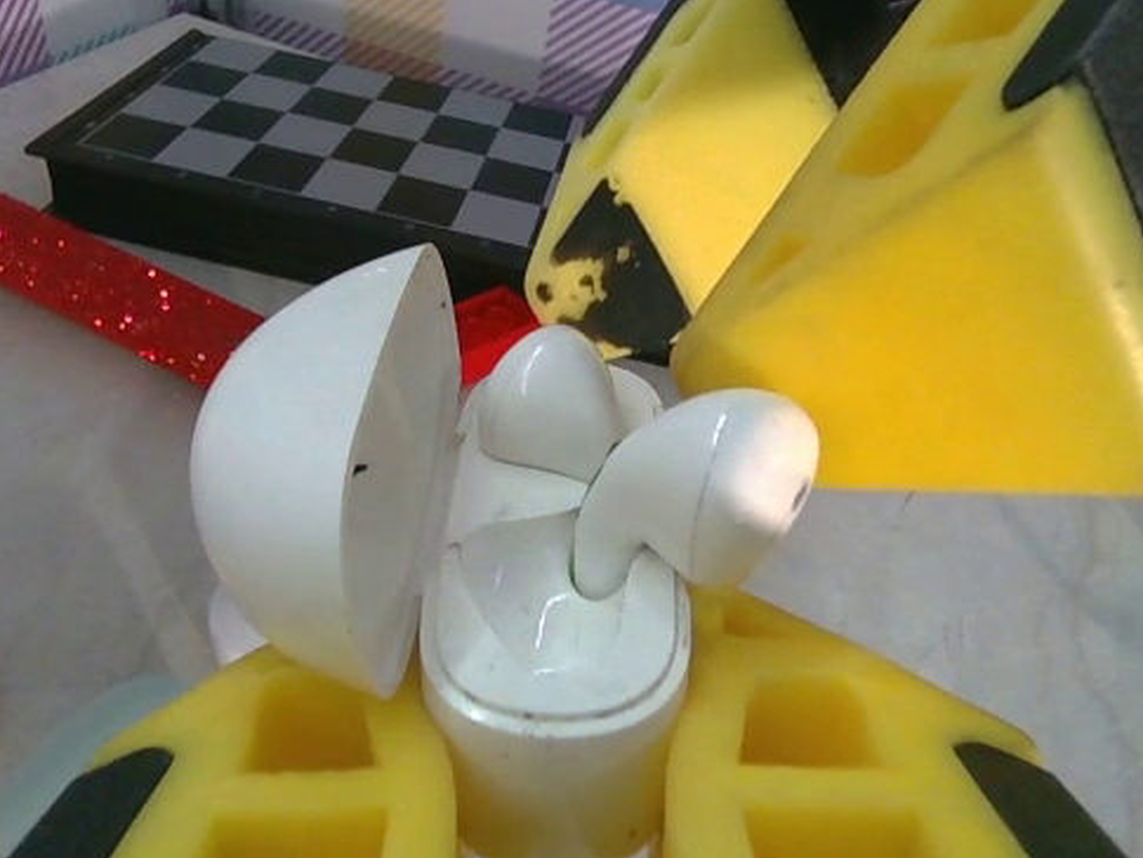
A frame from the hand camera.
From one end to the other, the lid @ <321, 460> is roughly 1.2 in.
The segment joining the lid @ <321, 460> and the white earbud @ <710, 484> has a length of 1.0 in.
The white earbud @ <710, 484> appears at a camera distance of 2.5 in.
